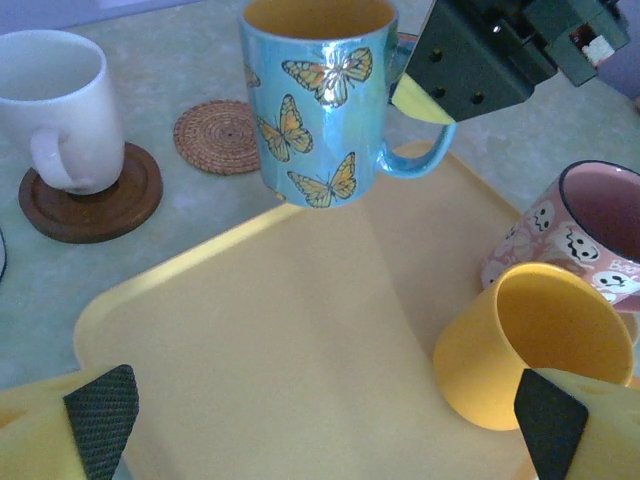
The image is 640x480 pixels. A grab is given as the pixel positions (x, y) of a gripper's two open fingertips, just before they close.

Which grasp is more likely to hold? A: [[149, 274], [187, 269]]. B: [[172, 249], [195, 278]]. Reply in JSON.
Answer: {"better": "B", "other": "too_narrow"}

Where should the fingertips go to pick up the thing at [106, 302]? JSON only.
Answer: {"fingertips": [[180, 246], [206, 272]]}

